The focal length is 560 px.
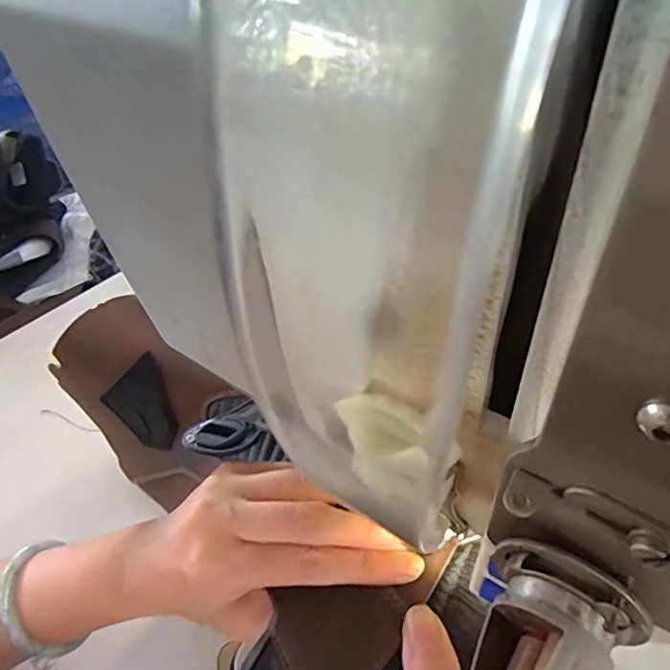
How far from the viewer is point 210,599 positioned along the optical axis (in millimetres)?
235

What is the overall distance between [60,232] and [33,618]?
828 millimetres

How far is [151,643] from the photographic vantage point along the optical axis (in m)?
0.400

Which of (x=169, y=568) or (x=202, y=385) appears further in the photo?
(x=202, y=385)

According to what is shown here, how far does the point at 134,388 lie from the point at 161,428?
0.114ft

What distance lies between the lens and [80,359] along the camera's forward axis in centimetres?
37.4

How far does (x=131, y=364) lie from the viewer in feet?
1.195

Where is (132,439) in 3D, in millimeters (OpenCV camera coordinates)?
(-152, 79, 421)

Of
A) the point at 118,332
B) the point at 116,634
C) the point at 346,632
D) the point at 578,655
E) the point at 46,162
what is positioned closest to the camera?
the point at 578,655

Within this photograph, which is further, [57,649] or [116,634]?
[116,634]

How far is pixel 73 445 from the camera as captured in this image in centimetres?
54.2

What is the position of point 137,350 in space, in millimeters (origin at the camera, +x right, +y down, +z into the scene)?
(-128, 10, 361)

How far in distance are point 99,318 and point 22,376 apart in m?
0.314

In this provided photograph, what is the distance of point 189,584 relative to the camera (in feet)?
0.767

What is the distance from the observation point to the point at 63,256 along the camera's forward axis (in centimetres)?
95.6

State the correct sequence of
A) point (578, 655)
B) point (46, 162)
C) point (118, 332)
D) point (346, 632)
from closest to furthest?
point (578, 655), point (346, 632), point (118, 332), point (46, 162)

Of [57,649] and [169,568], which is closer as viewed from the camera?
[169,568]

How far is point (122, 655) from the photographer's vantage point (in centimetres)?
39.5

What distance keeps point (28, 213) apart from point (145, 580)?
845mm

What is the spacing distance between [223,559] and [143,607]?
8.4cm

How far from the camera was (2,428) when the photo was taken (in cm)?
55.6

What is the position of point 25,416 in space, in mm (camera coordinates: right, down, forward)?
(-312, 83, 564)

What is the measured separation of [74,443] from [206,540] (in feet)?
1.233
